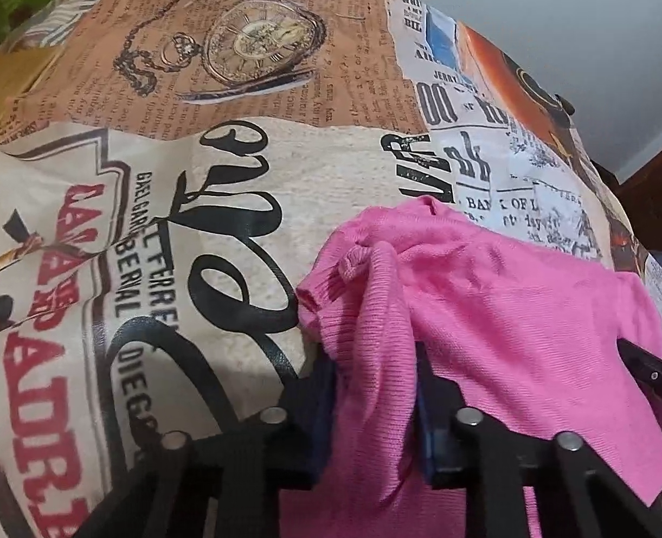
Query: Is the point at [433, 501] less than 6 centimetres away from where the picture was taken?
Result: no
Query: Distance from camera to the point at [540, 78]: does it exceed 50 centimetres?
Result: yes
Query: How far from the camera would you say the point at [267, 411] is in cm?
Result: 8.1
Query: Is the point at [235, 136] nearer to the camera than the point at [462, 349], or the other way round?
Result: point at [462, 349]
Query: Find the distance between the point at [250, 117] and the camera. Give it in cm.
Result: 23.6
Query: how far is it the point at [540, 78] to the point at [250, 117]
Give it in cm.
Result: 154.5
